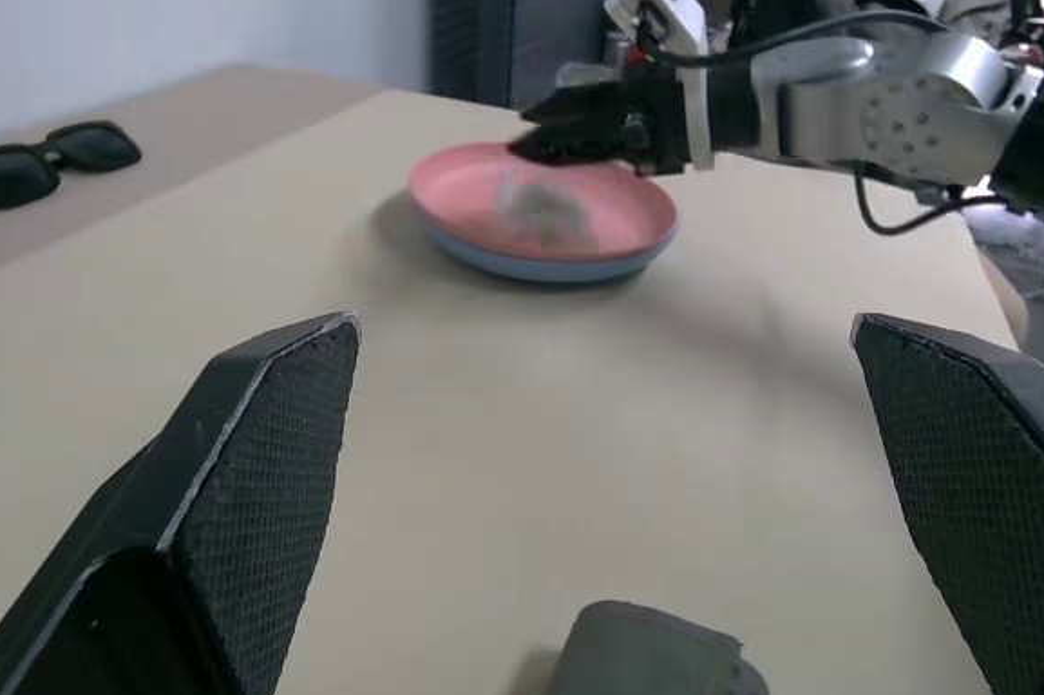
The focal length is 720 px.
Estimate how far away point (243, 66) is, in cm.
84.3
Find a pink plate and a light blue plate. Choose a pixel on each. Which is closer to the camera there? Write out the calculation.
Pink plate: pixel (458, 181), depth ~ 53.4 cm
Light blue plate: pixel (507, 266), depth ~ 43.7 cm
Compare the depths: 43.7 < 53.4
Answer: light blue plate
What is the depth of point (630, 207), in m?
0.535
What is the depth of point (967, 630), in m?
0.075
